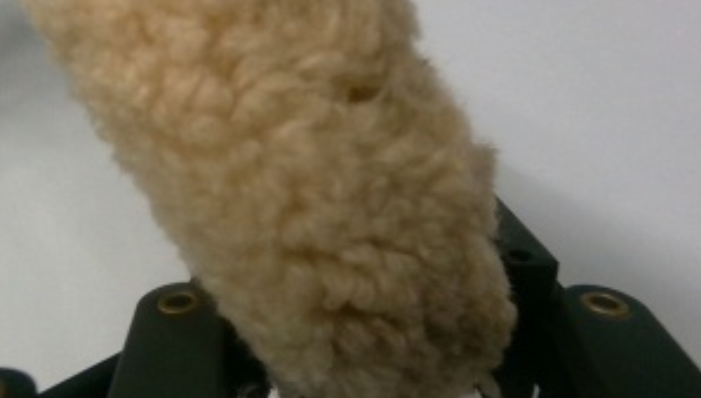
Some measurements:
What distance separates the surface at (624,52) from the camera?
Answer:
Approximately 20.8 centimetres
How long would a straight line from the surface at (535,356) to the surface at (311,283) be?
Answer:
Approximately 4.1 centimetres
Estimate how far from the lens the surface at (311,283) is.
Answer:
Approximately 6.2 centimetres
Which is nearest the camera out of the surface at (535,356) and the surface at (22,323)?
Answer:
The surface at (535,356)
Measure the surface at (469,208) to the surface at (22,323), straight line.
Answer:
Approximately 19.6 centimetres
